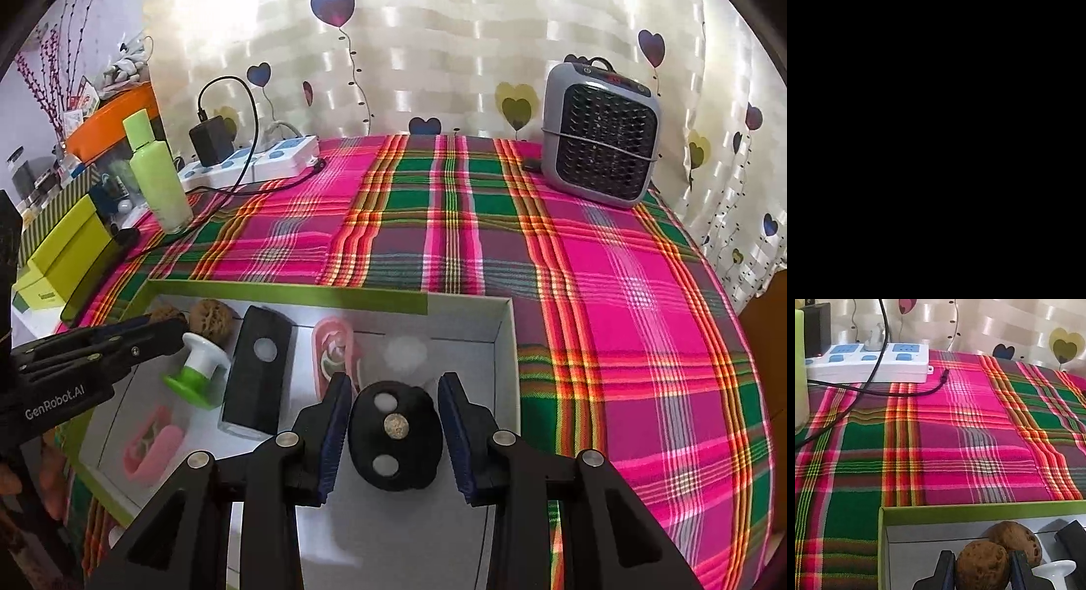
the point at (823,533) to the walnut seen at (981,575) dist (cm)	10.0
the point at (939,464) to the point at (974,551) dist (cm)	9.4
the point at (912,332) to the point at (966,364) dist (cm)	11.8
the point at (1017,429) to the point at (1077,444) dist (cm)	7.2
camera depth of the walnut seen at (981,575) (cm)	9.8
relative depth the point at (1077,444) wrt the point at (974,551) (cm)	13.8
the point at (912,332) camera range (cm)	39.7
